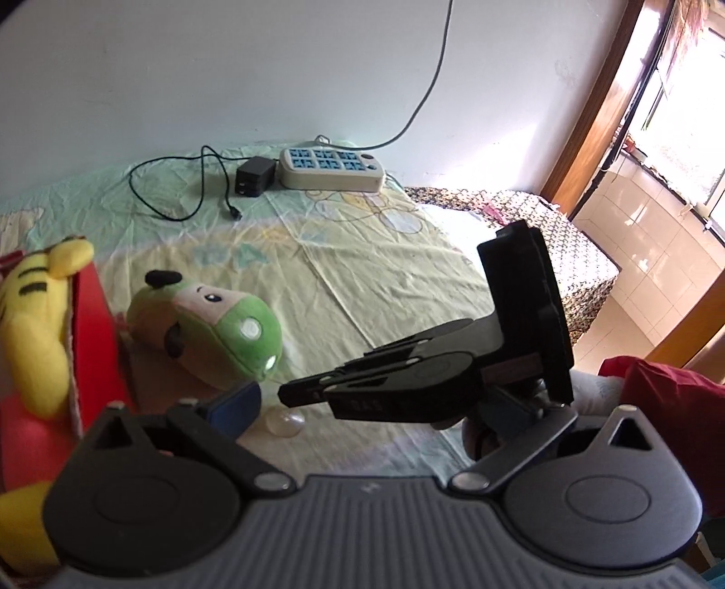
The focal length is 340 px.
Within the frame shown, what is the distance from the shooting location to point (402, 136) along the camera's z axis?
0.74 metres

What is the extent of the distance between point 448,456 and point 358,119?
651 millimetres

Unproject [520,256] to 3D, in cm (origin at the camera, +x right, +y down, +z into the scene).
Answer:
(6.5, -2.0, 13.9)

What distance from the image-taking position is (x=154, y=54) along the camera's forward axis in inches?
13.28

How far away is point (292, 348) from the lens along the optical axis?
0.30 m

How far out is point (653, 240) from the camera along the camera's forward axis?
1.80m

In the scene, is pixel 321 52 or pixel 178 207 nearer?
pixel 178 207

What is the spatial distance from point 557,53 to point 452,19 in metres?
0.45

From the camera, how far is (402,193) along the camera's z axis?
55.8 centimetres

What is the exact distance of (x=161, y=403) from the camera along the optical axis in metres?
0.22

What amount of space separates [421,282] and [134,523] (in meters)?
0.39

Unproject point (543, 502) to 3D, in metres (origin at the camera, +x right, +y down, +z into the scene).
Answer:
(0.032, 0.037, 0.049)

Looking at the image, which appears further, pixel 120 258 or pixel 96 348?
pixel 120 258

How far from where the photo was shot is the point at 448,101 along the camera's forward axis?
71.5cm

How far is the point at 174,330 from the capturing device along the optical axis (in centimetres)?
20.7

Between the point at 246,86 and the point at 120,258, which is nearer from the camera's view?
the point at 120,258

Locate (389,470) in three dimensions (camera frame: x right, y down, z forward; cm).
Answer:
(1.3, 13.1, 24.0)

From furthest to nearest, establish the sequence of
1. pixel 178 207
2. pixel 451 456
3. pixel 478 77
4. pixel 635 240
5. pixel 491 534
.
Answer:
pixel 635 240
pixel 478 77
pixel 178 207
pixel 451 456
pixel 491 534

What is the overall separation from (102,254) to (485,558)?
437mm

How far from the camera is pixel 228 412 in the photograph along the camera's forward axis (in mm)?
108

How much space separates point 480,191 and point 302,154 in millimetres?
692

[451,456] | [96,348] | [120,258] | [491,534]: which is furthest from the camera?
[120,258]

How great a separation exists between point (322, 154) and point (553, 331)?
0.49 m
